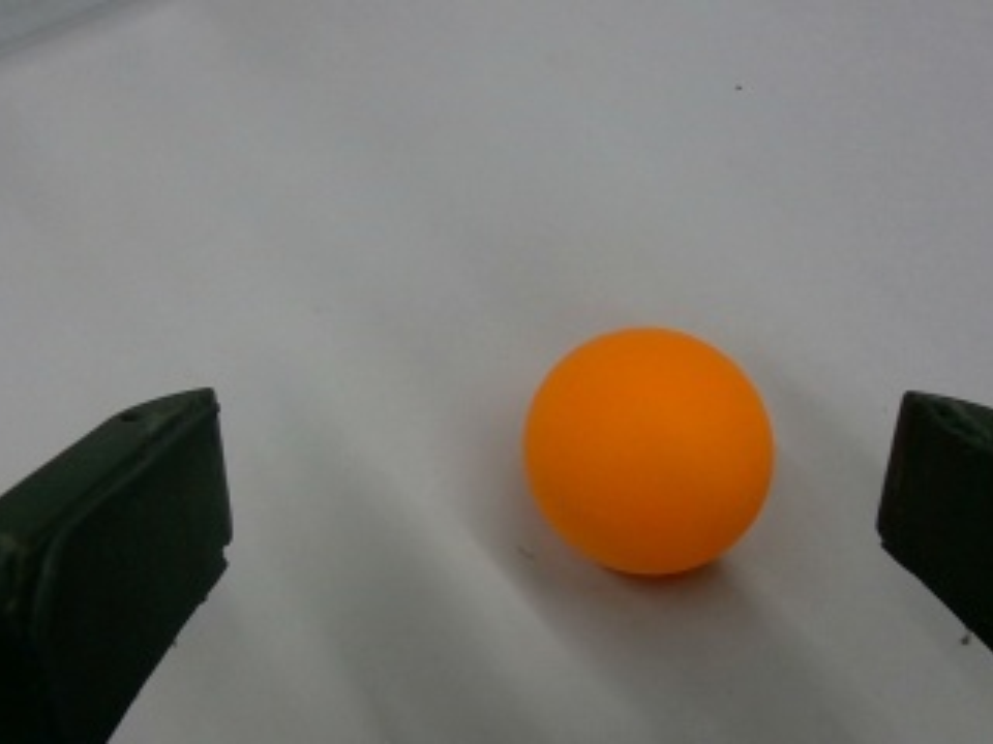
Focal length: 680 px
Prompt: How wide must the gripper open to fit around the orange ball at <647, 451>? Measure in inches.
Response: That'd be about 1.5 in.

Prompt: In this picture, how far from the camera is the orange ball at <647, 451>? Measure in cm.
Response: Maybe 9.5 cm.

